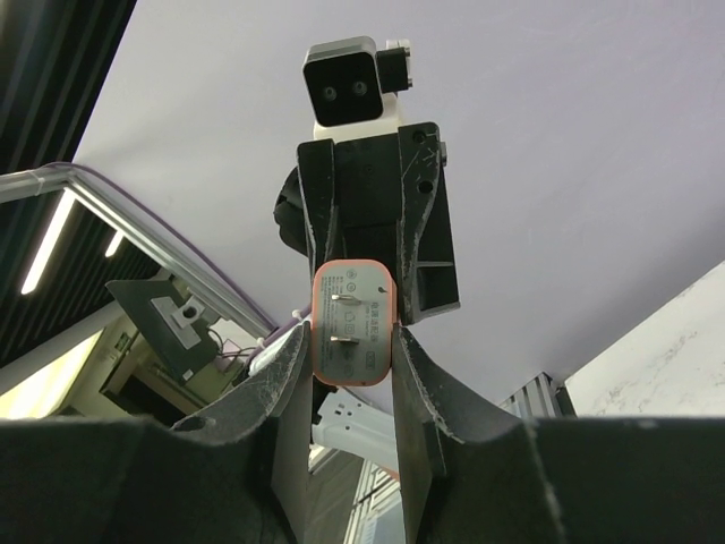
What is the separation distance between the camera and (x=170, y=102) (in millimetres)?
743

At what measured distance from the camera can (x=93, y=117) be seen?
78.2 centimetres

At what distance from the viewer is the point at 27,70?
75.87 inches

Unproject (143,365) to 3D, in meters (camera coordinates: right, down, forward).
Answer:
(-2.570, 1.094, 5.210)

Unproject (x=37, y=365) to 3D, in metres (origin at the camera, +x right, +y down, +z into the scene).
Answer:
(-2.788, 0.800, 3.788)

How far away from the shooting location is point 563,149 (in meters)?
0.654

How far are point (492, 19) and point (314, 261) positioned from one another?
0.573 metres

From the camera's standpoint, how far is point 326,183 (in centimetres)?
23.8

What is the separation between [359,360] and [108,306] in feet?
16.326

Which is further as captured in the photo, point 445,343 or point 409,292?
point 445,343

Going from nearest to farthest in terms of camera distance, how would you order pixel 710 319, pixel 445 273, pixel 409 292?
pixel 409 292
pixel 445 273
pixel 710 319

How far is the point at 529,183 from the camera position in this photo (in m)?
0.683

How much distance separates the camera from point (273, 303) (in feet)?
2.820

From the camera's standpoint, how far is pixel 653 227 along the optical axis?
0.671m

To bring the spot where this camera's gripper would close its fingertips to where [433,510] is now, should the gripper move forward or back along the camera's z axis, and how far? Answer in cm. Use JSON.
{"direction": "back", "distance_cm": 8.5}

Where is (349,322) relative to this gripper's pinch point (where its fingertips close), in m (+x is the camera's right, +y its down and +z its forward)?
(-0.002, -0.005, -0.005)

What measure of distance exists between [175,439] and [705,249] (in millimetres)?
831

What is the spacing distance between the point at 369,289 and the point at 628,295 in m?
0.720

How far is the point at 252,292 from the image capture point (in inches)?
33.91

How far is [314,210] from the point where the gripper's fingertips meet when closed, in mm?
95

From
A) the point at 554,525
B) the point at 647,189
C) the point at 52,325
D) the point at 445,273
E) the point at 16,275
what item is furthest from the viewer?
the point at 52,325

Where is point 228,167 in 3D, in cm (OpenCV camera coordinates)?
(-23.0, -18.4, 76.8)

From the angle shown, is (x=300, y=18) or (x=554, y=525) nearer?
(x=554, y=525)

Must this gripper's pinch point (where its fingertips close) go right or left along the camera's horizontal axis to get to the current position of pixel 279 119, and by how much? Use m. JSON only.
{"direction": "left", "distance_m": 0.130}

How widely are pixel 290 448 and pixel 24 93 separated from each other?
2575mm

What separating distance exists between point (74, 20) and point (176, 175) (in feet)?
5.851
